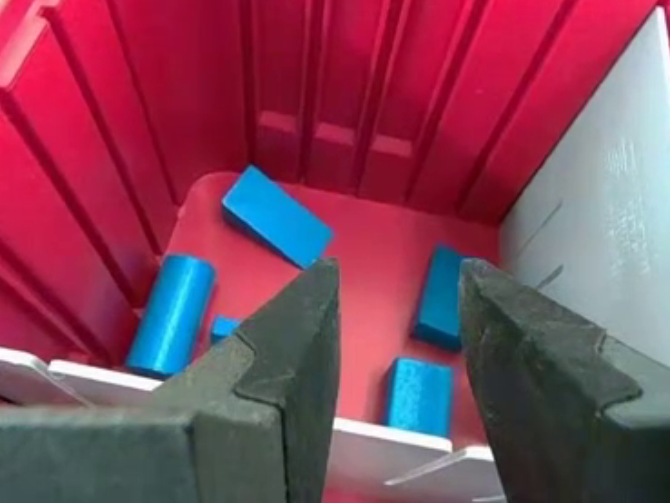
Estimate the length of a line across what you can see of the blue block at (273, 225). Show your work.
True size ≈ 3.1 cm
Edge pixels: (262, 240), (293, 200)
Apparent size = √((293 - 262)² + (240 - 200)²) = 51 px
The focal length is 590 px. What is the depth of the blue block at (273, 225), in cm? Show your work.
Distance from the camera = focal length × true size / apparent size = 590 × 3.1 / 51 = 35.9 cm
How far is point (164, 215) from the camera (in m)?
0.33
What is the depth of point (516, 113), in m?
0.28
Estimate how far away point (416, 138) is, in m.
0.31
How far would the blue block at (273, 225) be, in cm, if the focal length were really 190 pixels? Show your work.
Distance from the camera = focal length × true size / apparent size = 190 × 3.1 / 51 = 11.5 cm
